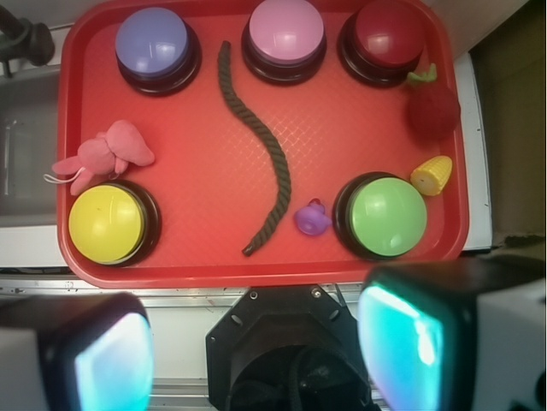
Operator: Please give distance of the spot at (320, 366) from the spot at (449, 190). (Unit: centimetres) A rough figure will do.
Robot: 22 cm.
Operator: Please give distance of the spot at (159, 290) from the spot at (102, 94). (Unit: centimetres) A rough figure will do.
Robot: 21 cm.
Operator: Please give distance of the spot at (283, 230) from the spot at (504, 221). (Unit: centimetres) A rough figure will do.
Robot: 24 cm.
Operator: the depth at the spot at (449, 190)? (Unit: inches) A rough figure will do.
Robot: 11 in.
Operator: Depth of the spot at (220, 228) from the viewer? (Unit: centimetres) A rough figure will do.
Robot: 28 cm.
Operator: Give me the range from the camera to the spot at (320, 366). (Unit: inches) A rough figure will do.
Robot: 8 in.
